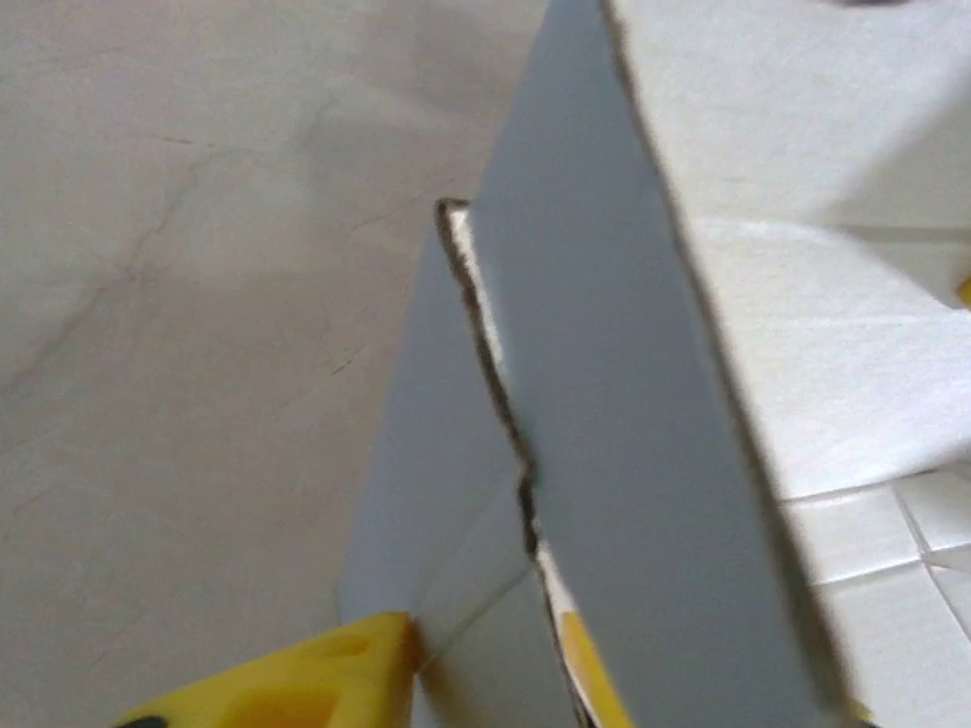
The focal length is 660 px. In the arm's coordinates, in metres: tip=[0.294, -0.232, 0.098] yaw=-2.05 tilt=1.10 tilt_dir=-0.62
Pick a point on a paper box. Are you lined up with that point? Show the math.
Paper box: at (567, 423)
Spot straight below the gripper: (487, 649)
Gap right in the image ≈ -0.005 m (measured in the arm's xy plane; from this camera angle, the point appears right of the landing spot)
Gap up in the image ≈ 0.008 m
Image right, in the arm's axes = (cos(yaw), sin(yaw)) = (cos(-2.05), sin(-2.05)) = (-0.461, -0.887)
Image up, in the arm's axes = (-sin(yaw), cos(yaw)) = (0.887, -0.461)
Move = gap right * image right + gap up * image up = -0.005 * (-0.461, -0.887) + 0.008 * (0.887, -0.461) = (0.009, 0.001) m
Goal = tip + move = (0.294, -0.232) + (0.009, 0.001) = (0.303, -0.231) m
Length of the move = sqrt(0.009^2 + 0.001^2) = 0.009 m
Lined up (within 0.02 m)? 0.009 < 0.02, so yes
